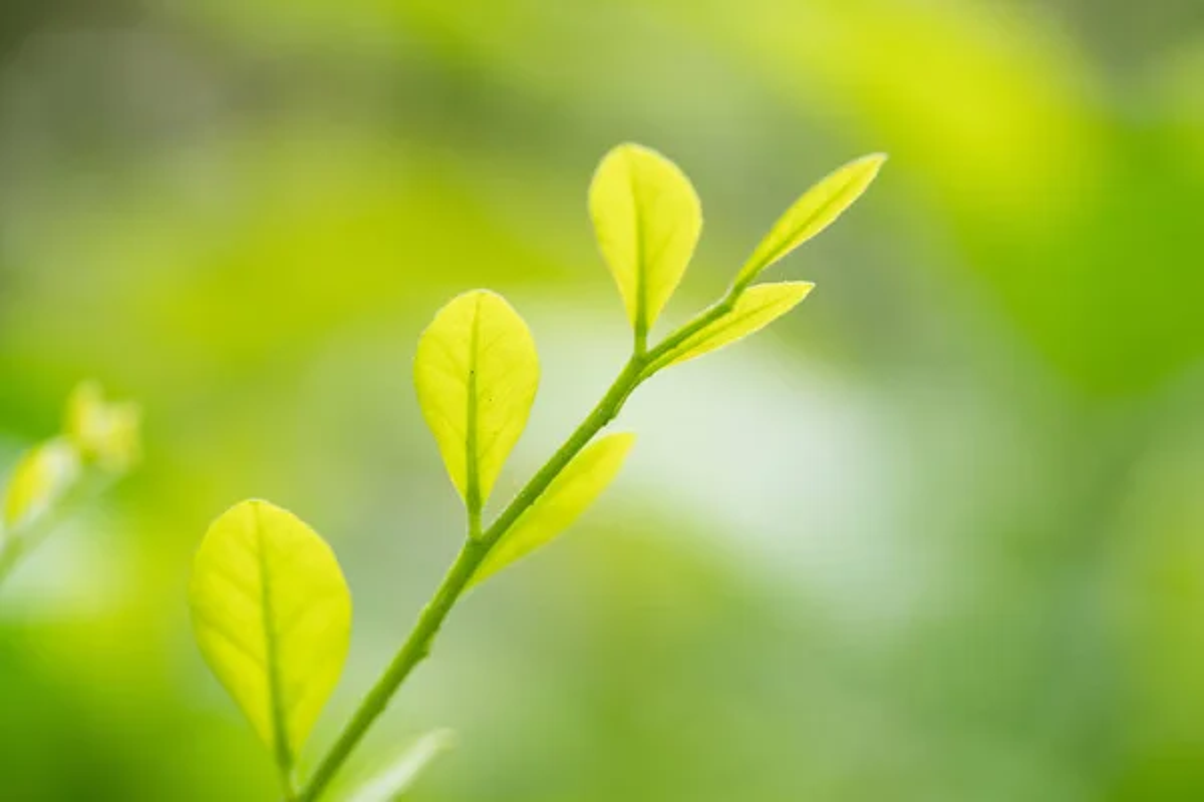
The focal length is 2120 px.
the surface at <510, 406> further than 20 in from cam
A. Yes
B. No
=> B.
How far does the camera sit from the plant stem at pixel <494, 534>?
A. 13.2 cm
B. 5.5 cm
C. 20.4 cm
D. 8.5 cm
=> C.
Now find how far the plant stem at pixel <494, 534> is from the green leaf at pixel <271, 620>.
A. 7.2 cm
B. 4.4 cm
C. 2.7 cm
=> C.
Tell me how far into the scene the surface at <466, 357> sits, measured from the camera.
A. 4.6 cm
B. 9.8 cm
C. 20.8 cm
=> C.
